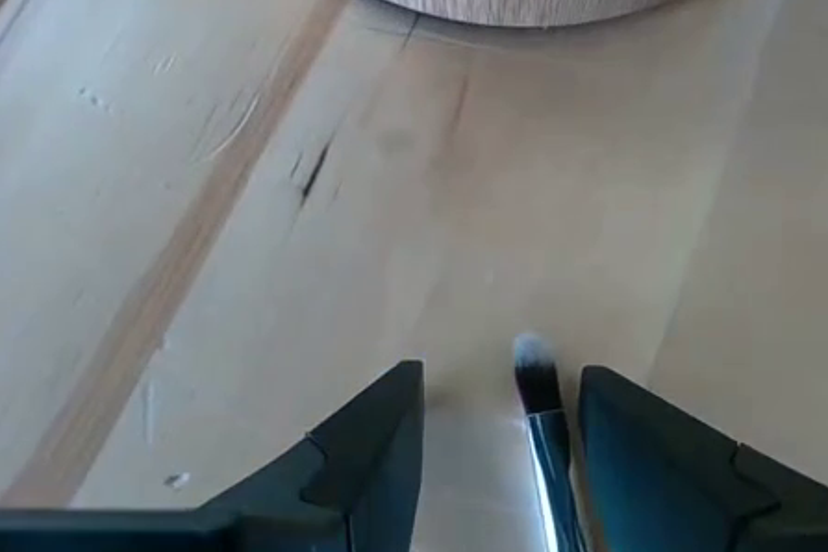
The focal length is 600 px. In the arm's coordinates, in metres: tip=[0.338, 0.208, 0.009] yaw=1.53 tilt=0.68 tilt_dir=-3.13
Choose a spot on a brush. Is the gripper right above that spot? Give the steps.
Brush: pixel (543, 438)
Spot straight below the gripper: (514, 398)
Offset right in the picture ≈ 0.004 m
Offset up in the picture ≈ -0.007 m
Picture right, in the arm's axes = (cos(yaw), sin(yaw)) = (cos(1.53), sin(1.53)) = (0.041, 0.999)
Picture up, in the arm's axes = (-sin(yaw), cos(yaw)) = (-0.999, 0.041)
Move = offset right · picture right + offset up · picture up = 0.004 · (0.041, 0.999) + (-0.007) · (-0.999, 0.041) = (0.007, 0.004) m
New position = tip + move = (0.338, 0.208) + (0.007, 0.004) = (0.345, 0.212) m
Length of the move = √(0.007² + 0.004²) = 0.008 m
Lined up (within 0.02 m)? 0.008 < 0.02, so yes
